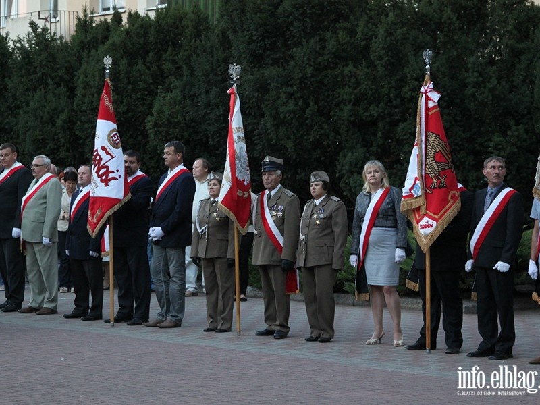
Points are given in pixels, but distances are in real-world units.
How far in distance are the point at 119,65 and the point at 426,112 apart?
10.9m

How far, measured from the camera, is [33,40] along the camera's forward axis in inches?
932

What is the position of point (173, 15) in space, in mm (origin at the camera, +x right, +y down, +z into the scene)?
(-1937, -3759, 21218)

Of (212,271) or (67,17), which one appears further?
(67,17)

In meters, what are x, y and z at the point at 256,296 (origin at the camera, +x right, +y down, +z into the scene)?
(-0.22, 1.54, 17.23)

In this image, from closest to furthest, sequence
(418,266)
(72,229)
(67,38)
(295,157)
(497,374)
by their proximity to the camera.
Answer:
(497,374), (418,266), (72,229), (295,157), (67,38)

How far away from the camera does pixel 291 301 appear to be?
16.7 meters

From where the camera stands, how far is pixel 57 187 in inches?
579

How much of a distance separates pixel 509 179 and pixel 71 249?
21.1 feet

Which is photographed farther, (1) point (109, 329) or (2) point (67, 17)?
(2) point (67, 17)

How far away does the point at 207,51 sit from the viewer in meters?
19.3

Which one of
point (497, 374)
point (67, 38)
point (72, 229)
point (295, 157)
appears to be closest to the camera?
point (497, 374)

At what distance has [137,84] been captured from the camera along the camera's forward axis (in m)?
20.8

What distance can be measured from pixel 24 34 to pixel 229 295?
1810 centimetres

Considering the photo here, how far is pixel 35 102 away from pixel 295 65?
7554 millimetres

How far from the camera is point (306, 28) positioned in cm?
1752

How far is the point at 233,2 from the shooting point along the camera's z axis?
59.7 ft

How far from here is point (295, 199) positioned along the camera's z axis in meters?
12.2

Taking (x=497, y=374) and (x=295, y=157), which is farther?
(x=295, y=157)

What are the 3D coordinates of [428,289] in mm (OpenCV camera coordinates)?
(1636, 900, 10867)

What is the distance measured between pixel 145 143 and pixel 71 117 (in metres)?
1.95

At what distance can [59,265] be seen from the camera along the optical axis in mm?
18826

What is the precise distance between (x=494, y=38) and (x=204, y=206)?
20.3 ft
